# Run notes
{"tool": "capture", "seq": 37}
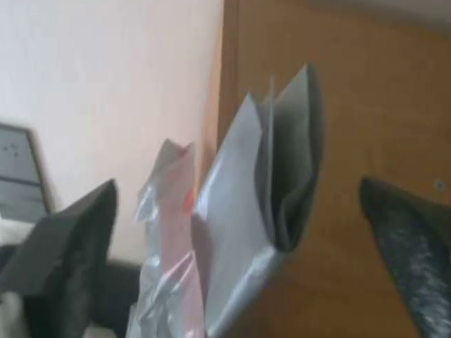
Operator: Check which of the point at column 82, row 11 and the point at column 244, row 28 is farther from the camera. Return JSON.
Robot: {"result": "point at column 82, row 11"}
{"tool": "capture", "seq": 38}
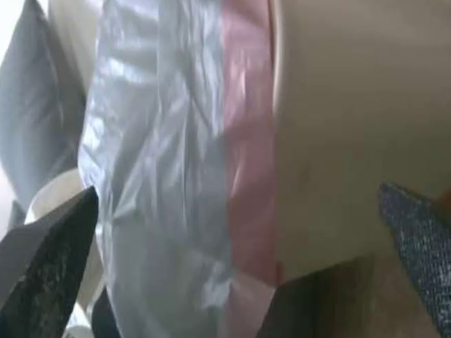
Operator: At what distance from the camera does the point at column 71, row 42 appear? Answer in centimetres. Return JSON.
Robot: {"result_cm": 75.3}
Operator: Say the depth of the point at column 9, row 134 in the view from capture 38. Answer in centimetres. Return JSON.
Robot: {"result_cm": 71.8}
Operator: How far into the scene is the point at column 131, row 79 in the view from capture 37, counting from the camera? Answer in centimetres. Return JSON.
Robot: {"result_cm": 41.1}
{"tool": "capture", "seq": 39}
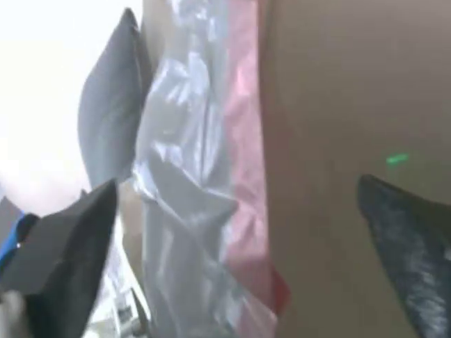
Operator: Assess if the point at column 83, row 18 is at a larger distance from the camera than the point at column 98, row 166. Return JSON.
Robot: {"result": true}
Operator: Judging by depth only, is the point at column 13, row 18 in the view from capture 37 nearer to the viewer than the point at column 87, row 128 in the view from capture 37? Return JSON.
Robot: {"result": true}
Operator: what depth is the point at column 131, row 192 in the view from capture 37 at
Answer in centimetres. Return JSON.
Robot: {"result_cm": 53.3}
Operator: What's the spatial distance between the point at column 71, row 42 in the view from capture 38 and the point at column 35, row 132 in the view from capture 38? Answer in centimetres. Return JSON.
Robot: {"result_cm": 17.8}
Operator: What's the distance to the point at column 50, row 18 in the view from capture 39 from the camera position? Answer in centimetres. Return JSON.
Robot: {"result_cm": 119.8}
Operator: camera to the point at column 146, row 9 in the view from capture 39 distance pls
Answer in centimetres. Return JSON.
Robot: {"result_cm": 82.8}
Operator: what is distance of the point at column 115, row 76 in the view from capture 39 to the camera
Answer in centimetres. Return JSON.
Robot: {"result_cm": 78.1}
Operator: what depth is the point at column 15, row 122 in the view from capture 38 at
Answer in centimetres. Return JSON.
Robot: {"result_cm": 70.3}
